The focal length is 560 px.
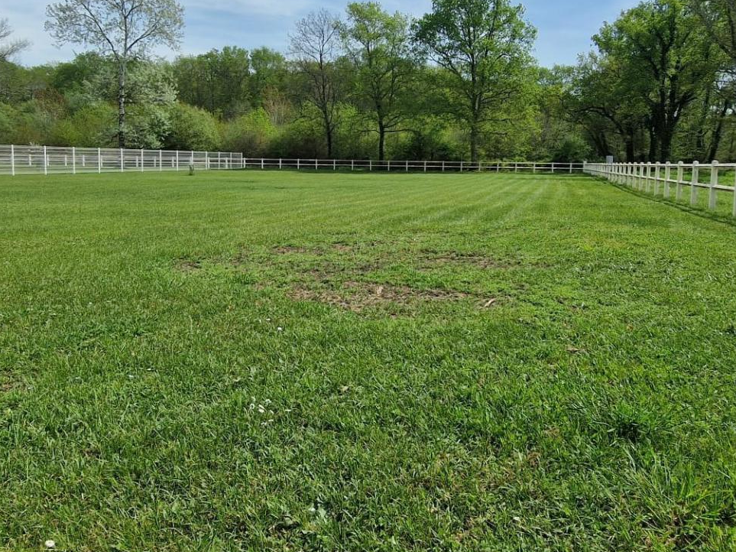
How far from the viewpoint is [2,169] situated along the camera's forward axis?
2951 cm

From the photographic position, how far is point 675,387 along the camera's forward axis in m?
2.89

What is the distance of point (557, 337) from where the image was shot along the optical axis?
3674mm

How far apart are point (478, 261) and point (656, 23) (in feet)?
120

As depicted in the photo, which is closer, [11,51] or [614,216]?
[614,216]

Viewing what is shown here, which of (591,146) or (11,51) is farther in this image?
(591,146)

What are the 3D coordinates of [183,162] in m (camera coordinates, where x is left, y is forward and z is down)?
(13.54, 40.75, -8.68)

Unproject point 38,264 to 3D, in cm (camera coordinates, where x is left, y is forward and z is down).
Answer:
(352, 609, -18)

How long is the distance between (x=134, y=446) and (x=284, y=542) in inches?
35.5

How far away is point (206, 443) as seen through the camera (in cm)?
246

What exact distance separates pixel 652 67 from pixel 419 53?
16.9 meters

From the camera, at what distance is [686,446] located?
2348 mm

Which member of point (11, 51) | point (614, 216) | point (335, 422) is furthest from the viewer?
point (11, 51)

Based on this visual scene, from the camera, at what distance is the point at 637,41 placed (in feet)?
117

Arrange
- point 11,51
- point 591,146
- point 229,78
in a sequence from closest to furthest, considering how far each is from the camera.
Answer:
point 11,51 → point 591,146 → point 229,78

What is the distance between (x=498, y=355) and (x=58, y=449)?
2.26 metres

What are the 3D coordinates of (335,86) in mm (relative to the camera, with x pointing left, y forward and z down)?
(2785, 46378, -16598)

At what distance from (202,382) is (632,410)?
2118 mm

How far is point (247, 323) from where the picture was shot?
411 cm

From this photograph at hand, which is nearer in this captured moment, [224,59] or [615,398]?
[615,398]

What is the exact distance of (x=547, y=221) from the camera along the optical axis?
9793 millimetres

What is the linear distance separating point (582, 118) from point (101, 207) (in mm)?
43706

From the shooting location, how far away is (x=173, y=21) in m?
34.7
